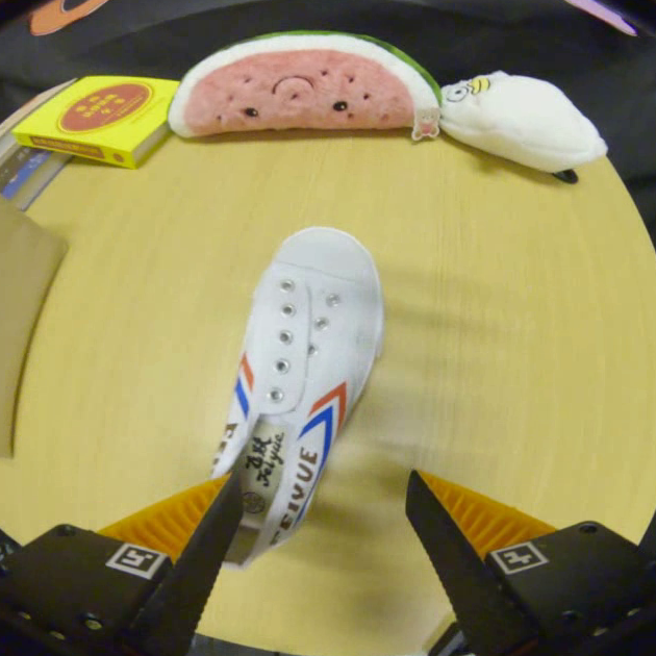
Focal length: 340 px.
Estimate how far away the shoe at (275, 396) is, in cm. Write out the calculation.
True size ≈ 6.5 cm
Opposite edges: (234, 386), (350, 415)
Size in the image = sqrt((350 - 234)^2 + (415 - 386)^2) = 120 px
Distance = focal length * true size / size in the image = 340 * 6.5 / 120 = 18.4 cm
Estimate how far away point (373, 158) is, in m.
0.292
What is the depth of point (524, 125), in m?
0.217
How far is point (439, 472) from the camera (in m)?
0.191
